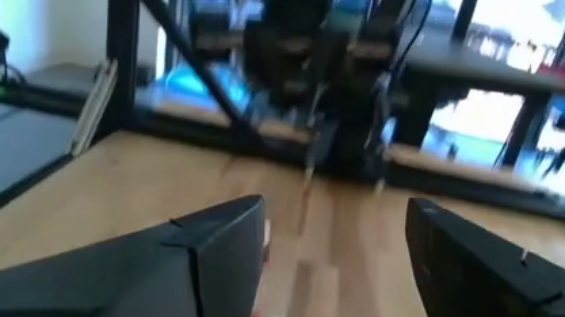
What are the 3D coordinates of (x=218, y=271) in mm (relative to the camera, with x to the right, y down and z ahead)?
(-10, 18, 73)

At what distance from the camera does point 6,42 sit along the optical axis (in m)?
0.701

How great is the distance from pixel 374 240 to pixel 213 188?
0.212 m

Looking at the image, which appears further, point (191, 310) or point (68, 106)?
point (68, 106)

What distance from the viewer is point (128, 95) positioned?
26.01 inches

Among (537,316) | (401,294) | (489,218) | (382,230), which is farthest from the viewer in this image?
(489,218)

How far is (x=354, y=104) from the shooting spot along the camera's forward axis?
2.043ft

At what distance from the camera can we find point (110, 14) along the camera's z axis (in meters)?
0.618

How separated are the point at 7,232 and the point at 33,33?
3.415 meters

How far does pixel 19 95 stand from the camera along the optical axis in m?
0.703

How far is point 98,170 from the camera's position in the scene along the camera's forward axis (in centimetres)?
56.8

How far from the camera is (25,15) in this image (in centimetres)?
317.9

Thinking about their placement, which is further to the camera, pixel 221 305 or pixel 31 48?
pixel 31 48

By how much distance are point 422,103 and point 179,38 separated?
55.3cm

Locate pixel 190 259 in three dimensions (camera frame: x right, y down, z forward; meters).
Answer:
(-0.014, 0.015, 0.067)

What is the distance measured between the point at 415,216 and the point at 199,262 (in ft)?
0.172

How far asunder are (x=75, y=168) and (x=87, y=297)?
0.563 meters

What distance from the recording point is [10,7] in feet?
9.927

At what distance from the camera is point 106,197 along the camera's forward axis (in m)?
0.513

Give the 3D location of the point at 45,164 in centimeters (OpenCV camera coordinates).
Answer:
(-29.4, 0.7, 55.6)

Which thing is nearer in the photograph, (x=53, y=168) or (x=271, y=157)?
(x=53, y=168)

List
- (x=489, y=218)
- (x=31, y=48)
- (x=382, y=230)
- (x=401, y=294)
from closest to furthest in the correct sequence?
(x=401, y=294), (x=382, y=230), (x=489, y=218), (x=31, y=48)

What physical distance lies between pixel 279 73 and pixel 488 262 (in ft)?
0.980
